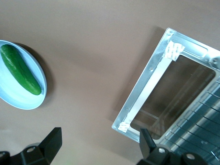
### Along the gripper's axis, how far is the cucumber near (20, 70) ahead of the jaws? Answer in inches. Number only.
8.9

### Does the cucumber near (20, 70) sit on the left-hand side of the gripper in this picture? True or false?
True

